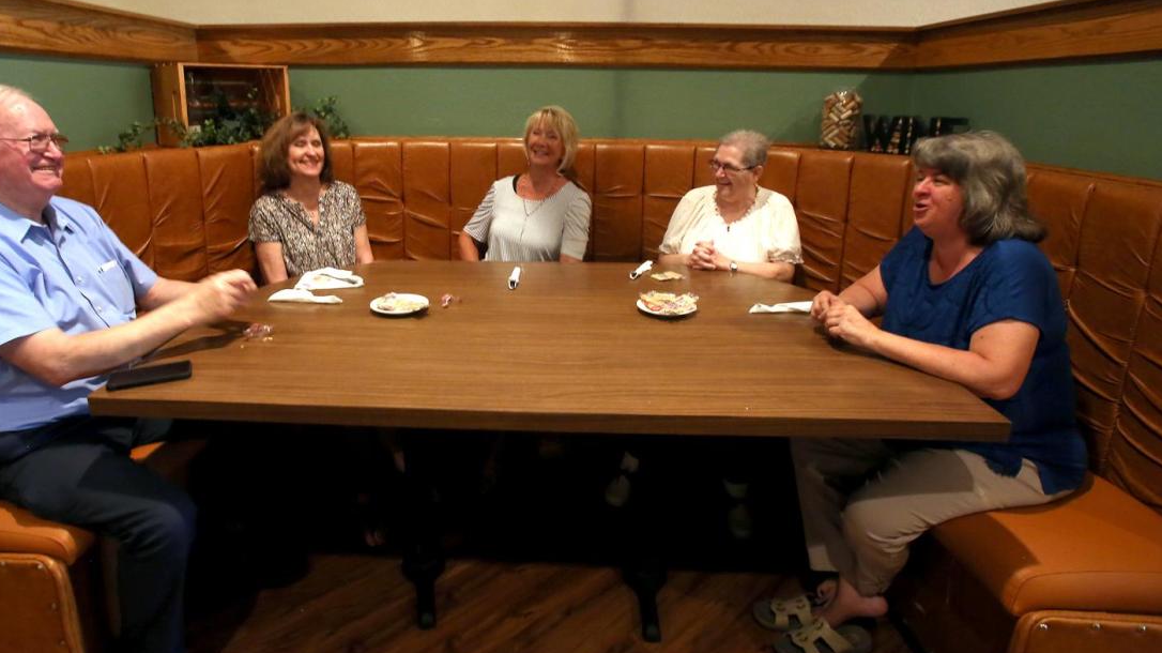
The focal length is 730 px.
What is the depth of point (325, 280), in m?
2.033
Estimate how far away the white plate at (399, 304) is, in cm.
174.9
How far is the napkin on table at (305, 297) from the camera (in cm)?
185.4
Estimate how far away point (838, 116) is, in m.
3.092
